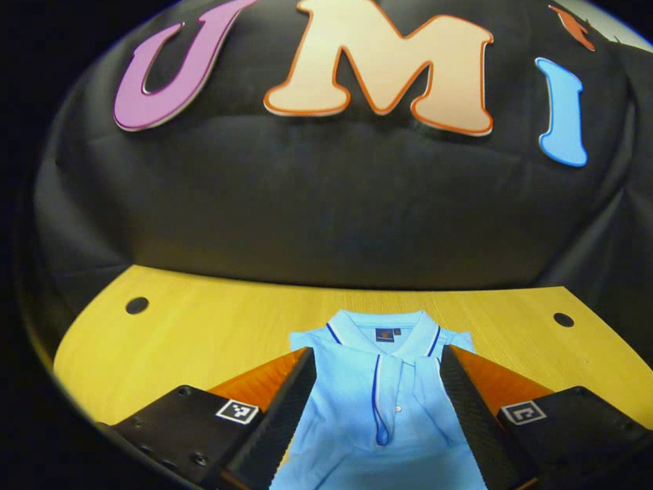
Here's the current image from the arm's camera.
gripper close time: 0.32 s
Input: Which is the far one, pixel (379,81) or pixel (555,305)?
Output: Pixel (555,305) sits farther back.
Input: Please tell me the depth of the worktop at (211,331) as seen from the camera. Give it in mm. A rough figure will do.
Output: The depth is 325 millimeters.
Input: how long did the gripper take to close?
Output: 0.32 s
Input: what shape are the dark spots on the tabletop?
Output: They're round, looking slightly oval from this angle.
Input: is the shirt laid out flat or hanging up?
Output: It's laid out flat on the table.
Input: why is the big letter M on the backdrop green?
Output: The M isn't green, it's a pale peach colour with an orange edge.
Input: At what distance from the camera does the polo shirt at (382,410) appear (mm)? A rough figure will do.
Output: Around 198 millimeters.
